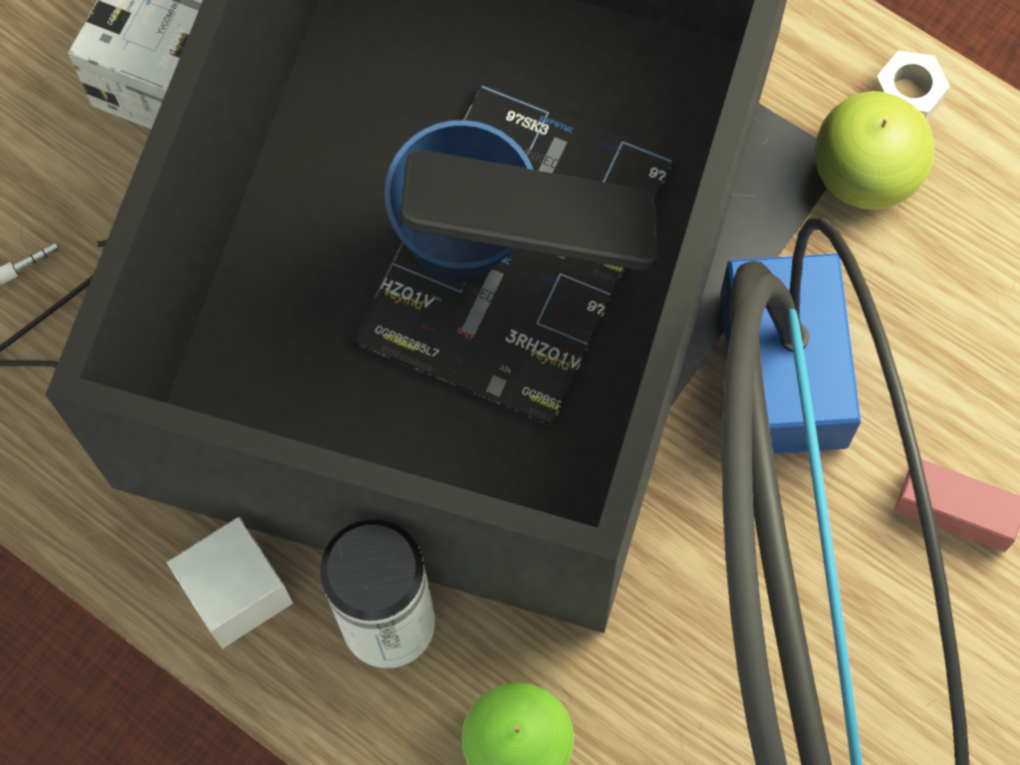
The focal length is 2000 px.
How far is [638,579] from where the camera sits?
3.769ft

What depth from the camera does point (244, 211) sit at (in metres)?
1.224

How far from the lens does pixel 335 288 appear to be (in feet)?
3.958

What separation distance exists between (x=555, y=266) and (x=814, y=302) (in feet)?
0.522

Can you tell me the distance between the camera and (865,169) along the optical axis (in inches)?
45.98

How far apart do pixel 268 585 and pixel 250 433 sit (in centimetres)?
13.2

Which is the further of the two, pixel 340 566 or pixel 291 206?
pixel 291 206

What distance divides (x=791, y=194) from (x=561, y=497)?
23.9 cm

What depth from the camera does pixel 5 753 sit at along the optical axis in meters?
1.773

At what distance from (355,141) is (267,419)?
0.614ft

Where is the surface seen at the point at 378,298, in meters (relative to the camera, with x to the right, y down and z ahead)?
(-0.079, -0.050, 1.193)

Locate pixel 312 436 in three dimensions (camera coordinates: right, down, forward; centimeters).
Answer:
(-11.6, 3.2, 117.6)

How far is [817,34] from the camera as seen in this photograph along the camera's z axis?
126.3cm

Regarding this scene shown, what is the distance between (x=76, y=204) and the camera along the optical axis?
1.229 meters

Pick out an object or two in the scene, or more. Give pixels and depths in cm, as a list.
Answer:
- can [379, 593]: 101.1 cm
- plug [26, 262]: 120.9 cm

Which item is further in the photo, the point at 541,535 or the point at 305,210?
the point at 305,210

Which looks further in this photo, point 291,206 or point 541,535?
point 291,206

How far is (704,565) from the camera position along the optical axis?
115.1 cm
